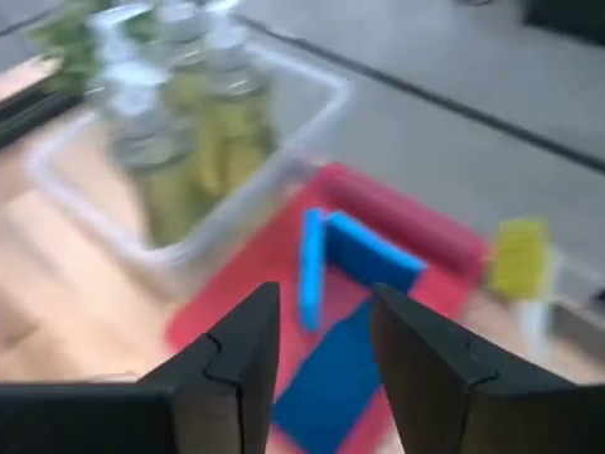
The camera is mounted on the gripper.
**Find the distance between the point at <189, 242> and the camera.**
35.2 centimeters

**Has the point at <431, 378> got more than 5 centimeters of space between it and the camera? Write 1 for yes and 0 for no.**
1

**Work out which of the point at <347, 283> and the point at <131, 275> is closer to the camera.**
the point at <347, 283>

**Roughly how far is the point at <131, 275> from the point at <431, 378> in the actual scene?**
49.6 centimeters

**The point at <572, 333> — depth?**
39.3 centimeters

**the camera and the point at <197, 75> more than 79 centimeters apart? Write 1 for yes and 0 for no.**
0

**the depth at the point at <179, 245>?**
35.0 centimeters

